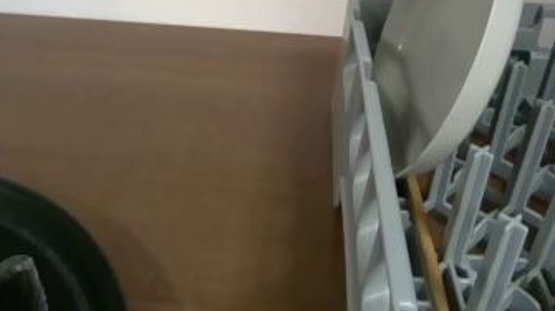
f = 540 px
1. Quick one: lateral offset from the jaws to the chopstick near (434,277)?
Right by 7.4cm.
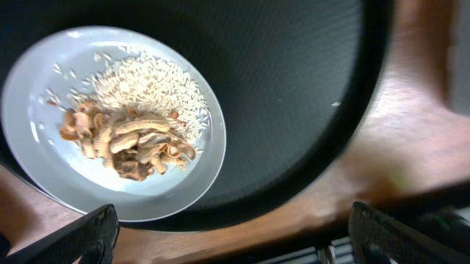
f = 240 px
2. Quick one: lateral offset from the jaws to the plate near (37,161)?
Left by 18.3cm.
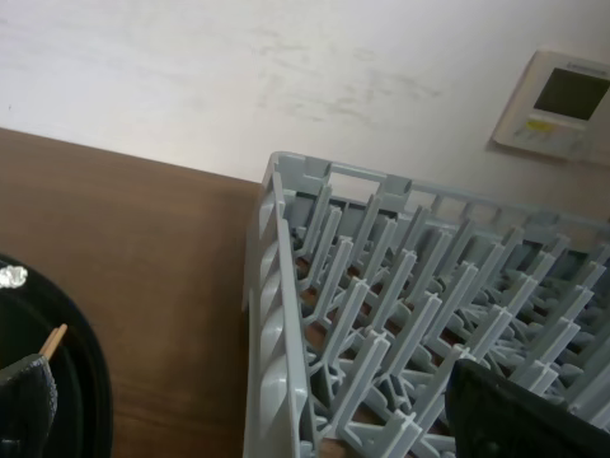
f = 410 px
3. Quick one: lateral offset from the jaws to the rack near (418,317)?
Right by 11.8cm.
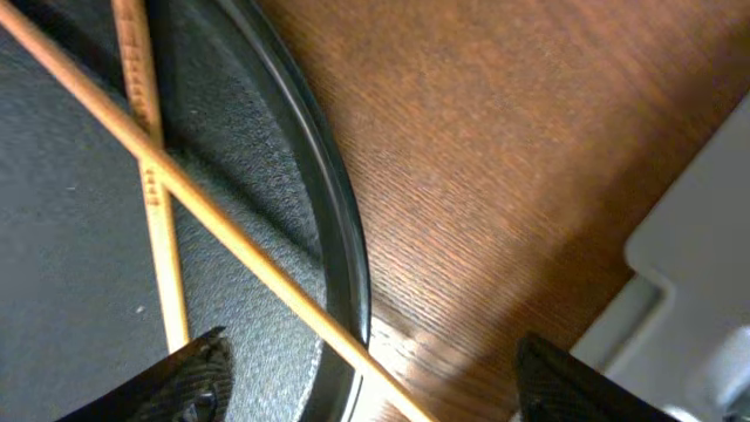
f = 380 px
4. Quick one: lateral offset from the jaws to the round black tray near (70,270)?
Left by 11.4cm.
